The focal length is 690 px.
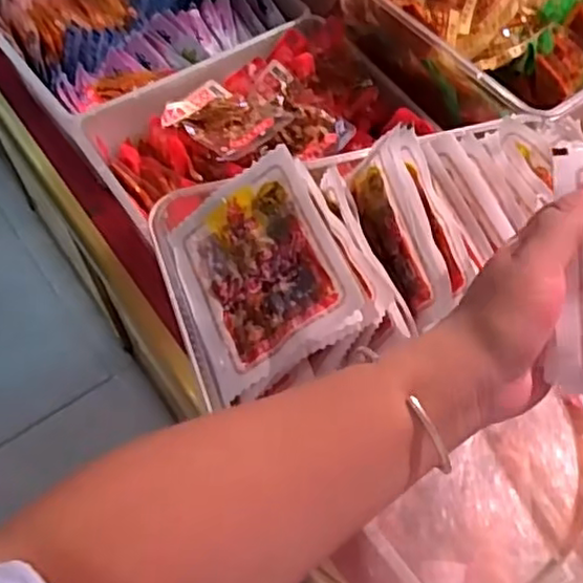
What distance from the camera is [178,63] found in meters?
0.766

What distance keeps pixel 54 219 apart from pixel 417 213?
1.315 metres

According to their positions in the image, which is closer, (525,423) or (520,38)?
(525,423)

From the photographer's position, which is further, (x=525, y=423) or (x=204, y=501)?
(x=525, y=423)

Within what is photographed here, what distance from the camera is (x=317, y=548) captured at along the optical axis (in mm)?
281

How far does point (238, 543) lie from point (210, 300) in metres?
0.155

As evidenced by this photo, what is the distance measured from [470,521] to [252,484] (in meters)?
0.259

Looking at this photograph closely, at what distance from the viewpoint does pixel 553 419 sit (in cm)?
52.1

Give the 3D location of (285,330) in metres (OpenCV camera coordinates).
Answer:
(-0.002, 0.020, 0.366)

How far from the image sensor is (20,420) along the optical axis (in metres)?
1.886

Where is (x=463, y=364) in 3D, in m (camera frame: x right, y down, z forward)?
(0.071, 0.030, 0.281)

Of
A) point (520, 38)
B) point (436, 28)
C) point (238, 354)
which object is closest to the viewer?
point (238, 354)

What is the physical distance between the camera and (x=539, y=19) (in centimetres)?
66.9

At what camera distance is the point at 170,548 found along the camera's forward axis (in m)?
0.268

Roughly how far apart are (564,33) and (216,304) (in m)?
0.472

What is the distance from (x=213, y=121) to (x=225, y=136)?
0.96 inches

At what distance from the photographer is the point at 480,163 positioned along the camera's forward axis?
438 mm

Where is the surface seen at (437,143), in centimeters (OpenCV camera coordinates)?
(9.5, -9.6, 44.0)

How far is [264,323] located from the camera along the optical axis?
37.5 cm

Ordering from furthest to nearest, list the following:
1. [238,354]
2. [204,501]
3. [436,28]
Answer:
[436,28]
[238,354]
[204,501]

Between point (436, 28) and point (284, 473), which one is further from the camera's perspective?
point (436, 28)

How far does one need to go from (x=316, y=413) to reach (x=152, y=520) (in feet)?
0.246

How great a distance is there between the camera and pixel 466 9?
2.024ft
